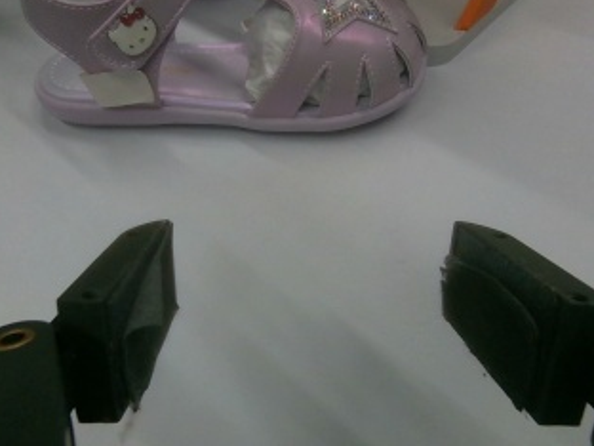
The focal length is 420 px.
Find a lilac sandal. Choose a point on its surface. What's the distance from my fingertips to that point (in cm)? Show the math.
Where the fingertips would meet: pixel (304, 241), depth ≈ 11.2 cm
Lilac sandal: pixel (128, 79), depth ≈ 16.0 cm
Ahead = object depth - fingertip depth = 16.0 - 11.2 = 4.8 cm
Right of the fingertips ≈ -6.4 cm
Down from the fingertips ≈ -6.0 cm
Straight-line distance = √(ahead² + right² + down²) = √(4.8² + (-6.4)² + (-6.0)²) = 10.0 cm
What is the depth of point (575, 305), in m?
0.063
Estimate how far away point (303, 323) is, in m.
0.132
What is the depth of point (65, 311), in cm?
6.4
